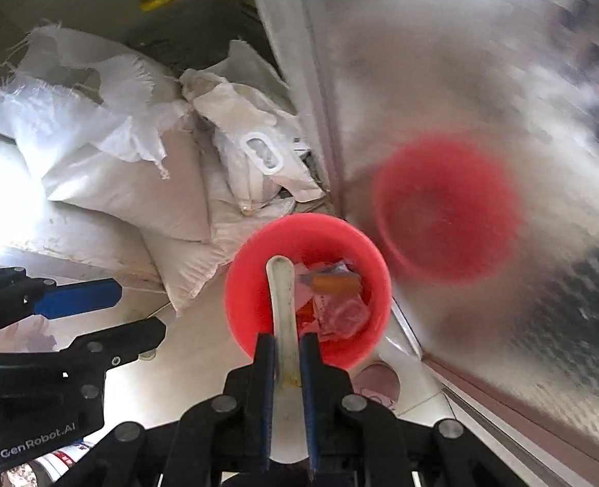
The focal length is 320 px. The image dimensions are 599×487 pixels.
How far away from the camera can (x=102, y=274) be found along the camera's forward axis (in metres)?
0.384

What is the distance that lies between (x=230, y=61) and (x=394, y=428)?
0.385 meters

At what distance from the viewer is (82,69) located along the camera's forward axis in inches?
9.23

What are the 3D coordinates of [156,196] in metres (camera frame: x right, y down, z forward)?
(-0.191, -0.066, 0.389)

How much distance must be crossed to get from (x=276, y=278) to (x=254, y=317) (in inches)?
13.55

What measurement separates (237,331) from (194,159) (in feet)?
0.850

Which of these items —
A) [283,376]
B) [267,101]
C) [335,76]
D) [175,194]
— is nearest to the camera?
[283,376]

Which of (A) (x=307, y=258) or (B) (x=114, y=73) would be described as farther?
(A) (x=307, y=258)

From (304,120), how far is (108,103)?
201 millimetres

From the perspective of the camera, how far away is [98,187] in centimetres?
30.9

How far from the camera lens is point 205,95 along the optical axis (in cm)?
32.3

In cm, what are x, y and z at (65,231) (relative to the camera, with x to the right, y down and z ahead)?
(-30.8, -2.0, 33.0)

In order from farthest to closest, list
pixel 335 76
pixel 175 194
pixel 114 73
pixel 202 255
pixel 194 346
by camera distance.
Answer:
pixel 194 346, pixel 202 255, pixel 175 194, pixel 114 73, pixel 335 76

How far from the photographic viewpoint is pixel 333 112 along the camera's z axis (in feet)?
0.798

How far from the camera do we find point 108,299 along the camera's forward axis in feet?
0.522

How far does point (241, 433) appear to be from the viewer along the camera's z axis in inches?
2.65

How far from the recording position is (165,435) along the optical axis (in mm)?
63

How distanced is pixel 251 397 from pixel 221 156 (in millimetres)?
432

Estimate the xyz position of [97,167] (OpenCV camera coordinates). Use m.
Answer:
(-0.224, -0.089, 0.291)

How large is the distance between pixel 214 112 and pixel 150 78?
104 mm

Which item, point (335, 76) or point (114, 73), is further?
point (114, 73)

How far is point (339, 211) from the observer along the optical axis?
52.7 cm

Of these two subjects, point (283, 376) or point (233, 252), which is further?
point (233, 252)
